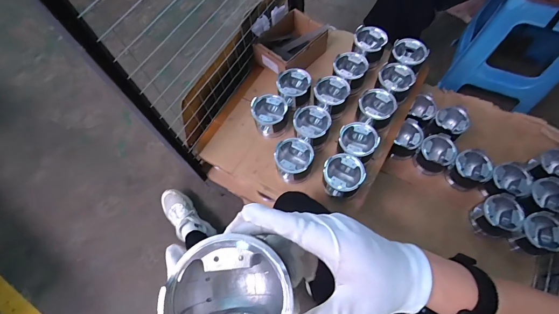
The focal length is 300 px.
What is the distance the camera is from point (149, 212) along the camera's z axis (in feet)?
3.844

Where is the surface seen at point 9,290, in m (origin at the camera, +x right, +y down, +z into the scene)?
(-0.967, 0.480, 1.087)

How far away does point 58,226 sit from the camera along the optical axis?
1.164 m

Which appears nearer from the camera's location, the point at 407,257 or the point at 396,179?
the point at 407,257

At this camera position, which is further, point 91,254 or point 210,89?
point 91,254

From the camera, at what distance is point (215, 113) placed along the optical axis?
94.6 centimetres

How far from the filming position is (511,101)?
1139 mm

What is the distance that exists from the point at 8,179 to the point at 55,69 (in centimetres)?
49.8

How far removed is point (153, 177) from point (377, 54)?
3.036 ft

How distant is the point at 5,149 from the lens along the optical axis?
1219 mm

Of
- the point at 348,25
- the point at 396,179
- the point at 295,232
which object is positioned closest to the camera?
the point at 295,232

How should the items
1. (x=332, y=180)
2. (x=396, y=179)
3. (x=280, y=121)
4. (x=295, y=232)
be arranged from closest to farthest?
(x=295, y=232)
(x=332, y=180)
(x=280, y=121)
(x=396, y=179)

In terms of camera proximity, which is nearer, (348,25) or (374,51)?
(374,51)

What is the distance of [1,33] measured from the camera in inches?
59.53

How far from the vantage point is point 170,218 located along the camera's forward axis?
106.8cm

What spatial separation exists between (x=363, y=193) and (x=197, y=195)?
63.5 cm

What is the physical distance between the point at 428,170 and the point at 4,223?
1.533m

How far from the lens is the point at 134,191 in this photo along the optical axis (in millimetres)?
1199

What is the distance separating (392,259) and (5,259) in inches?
56.70

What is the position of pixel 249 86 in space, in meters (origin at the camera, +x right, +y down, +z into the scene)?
(-0.097, -0.228, 0.984)

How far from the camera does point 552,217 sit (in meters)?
0.795

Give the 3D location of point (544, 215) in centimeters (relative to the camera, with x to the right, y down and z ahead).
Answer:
(70.5, 15.5, 80.6)

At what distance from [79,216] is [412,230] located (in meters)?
1.202
